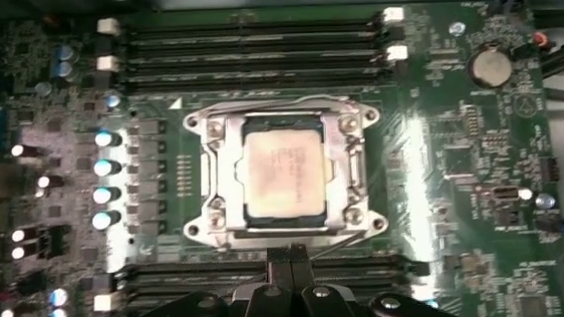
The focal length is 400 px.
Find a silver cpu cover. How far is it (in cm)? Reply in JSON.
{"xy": [222, 170], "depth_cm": 20.2}
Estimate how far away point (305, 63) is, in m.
0.213
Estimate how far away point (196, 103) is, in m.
0.213
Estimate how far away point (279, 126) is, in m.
0.206
